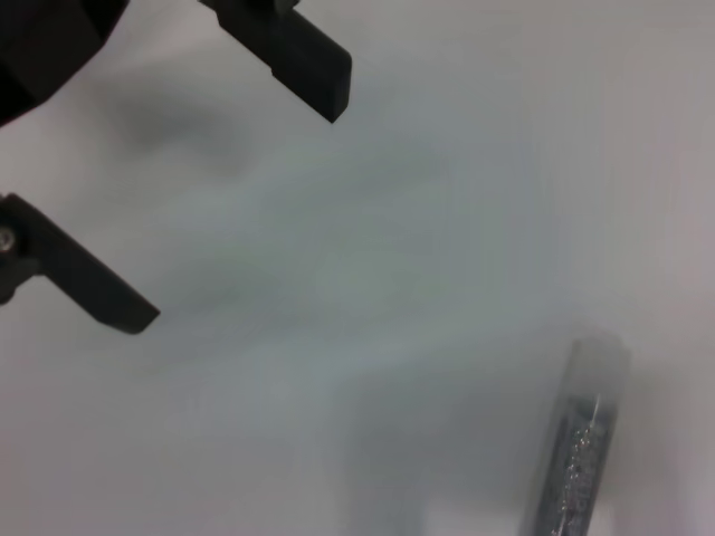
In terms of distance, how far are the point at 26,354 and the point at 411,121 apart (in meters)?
0.146

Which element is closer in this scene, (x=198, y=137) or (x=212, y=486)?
(x=212, y=486)

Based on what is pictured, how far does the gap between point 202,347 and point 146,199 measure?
0.054 m

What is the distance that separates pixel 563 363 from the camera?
203 millimetres

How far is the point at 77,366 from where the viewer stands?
217 millimetres

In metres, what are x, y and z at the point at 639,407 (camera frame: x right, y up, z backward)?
(0.080, -0.040, -0.199)

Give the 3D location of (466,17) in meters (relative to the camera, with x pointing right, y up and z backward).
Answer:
(0.034, 0.086, -0.230)

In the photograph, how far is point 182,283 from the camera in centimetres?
21.9

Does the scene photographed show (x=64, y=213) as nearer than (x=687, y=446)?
No

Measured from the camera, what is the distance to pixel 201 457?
0.207 meters

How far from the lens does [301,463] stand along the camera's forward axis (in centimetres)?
20.4

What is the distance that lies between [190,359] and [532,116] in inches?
5.30

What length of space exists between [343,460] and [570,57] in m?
0.148

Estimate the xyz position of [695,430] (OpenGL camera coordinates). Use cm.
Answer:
(9.5, -4.6, -19.6)

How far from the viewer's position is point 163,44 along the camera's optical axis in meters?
0.238

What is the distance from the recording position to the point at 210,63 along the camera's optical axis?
0.772ft

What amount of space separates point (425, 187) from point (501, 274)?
1.47 inches

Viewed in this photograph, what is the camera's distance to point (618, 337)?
20.4 centimetres

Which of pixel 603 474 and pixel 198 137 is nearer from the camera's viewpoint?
pixel 603 474

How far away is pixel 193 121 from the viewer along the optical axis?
0.759 feet

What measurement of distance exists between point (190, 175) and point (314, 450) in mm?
99
